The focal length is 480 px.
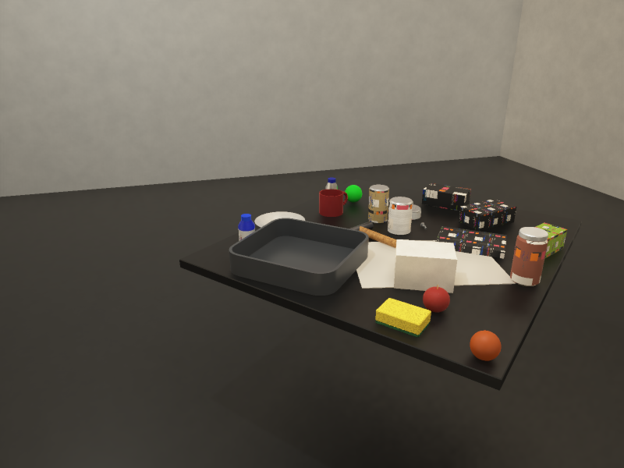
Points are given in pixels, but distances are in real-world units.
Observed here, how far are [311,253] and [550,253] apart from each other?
0.695 metres

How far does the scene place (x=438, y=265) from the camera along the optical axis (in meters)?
1.167

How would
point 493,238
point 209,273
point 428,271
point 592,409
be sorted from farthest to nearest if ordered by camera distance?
point 592,409
point 493,238
point 209,273
point 428,271

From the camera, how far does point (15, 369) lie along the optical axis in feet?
6.087

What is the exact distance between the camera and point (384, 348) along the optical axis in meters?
1.973

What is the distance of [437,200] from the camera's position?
1.774 m

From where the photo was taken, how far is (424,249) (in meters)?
1.202

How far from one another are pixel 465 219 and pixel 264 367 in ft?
3.076

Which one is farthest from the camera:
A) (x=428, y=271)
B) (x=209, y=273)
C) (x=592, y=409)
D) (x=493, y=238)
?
(x=592, y=409)

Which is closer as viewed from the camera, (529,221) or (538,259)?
(538,259)

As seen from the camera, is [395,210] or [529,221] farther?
[529,221]

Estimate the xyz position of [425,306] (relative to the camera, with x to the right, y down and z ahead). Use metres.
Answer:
(0.263, 0.167, 1.107)

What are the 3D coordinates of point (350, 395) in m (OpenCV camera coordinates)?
(0.139, 0.580, 1.718)

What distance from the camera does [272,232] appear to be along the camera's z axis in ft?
4.871

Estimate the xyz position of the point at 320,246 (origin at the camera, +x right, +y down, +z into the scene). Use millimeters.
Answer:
(27, 39, 1442)

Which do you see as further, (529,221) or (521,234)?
(529,221)

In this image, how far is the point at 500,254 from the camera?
1.370m

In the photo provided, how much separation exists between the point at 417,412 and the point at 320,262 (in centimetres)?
69.7

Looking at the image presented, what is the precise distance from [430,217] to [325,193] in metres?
0.384

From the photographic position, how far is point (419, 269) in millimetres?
1180

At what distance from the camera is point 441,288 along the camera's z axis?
1.101 meters

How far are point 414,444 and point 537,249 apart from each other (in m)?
0.750

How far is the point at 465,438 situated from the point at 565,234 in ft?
2.345
